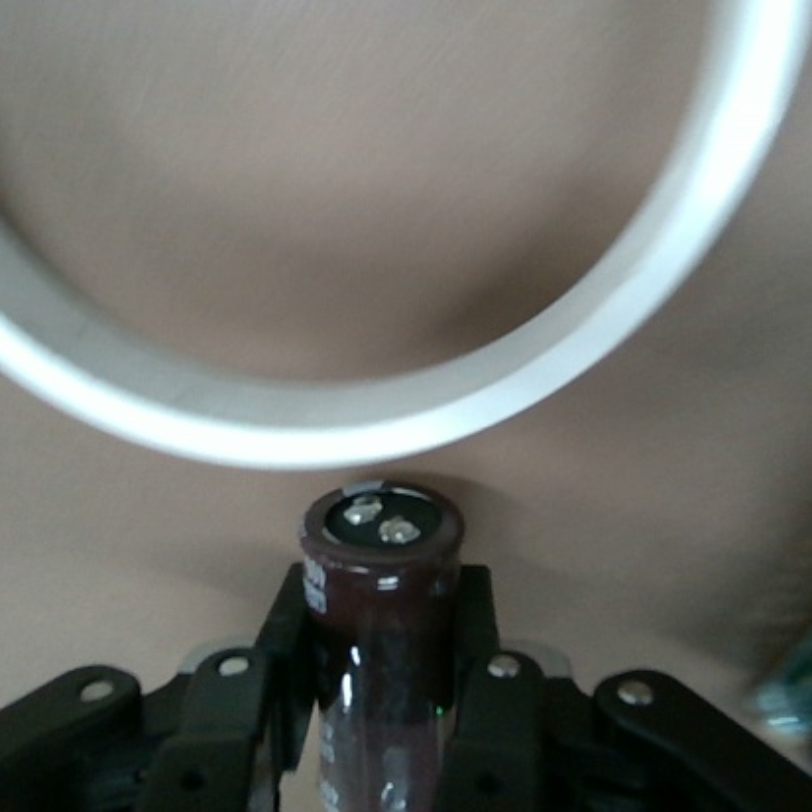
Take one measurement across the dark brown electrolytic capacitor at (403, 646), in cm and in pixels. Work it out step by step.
True size ≈ 2.4 cm
Edge pixels: (317, 646), (451, 646)
Size in pixels = 451 - 317 = 134 px
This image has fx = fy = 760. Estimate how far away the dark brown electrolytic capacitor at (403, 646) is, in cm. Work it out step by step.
Distance from the camera = focal length * true size / size in pixels = 760 * 2.4 / 134 = 13.6 cm
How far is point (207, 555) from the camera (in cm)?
16.8
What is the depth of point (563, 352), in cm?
12.0
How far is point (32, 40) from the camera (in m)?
0.140
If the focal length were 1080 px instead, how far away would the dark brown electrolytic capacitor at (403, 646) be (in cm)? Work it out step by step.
Distance from the camera = focal length * true size / size in pixels = 1080 * 2.4 / 134 = 19.3 cm
